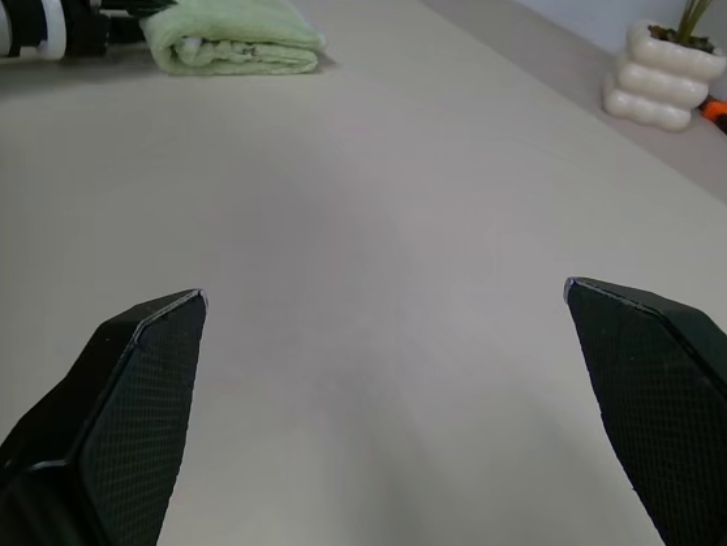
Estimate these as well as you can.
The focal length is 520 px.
I'm trying to figure out if the spot at (322,338) or the spot at (704,0) is closer to the camera. Which? Use a full sentence. Depth-wise, of the spot at (322,338) and the spot at (704,0), the nearer is the spot at (322,338).
how far apart the spot at (704,0) and the spot at (570,97)
Use a full sentence. Taking depth into account, the spot at (704,0) and the spot at (570,97) are 14.0 centimetres apart.
distance from camera to the spot at (166,447)? Use a full sentence. The distance from the camera to the spot at (166,447) is 7.7 centimetres.
If you measured straight from the spot at (322,338) to the towel located at (236,22) with a ruler, what would you get? Use a full sentence. The spot at (322,338) and the towel located at (236,22) sit about 32.3 centimetres from each other.
What's the depth of the spot at (570,97) in this frame? Use a full sentence. In camera coordinates, the spot at (570,97) has a depth of 56.7 centimetres.
how far is it the spot at (554,93) to the spot at (704,190)
Use a full sentence. The vector from the spot at (554,93) to the spot at (704,190) has a length of 18.7 centimetres.
Is the towel located at (236,22) less than 78 centimetres away from where the picture was taken? (yes/no) Yes.
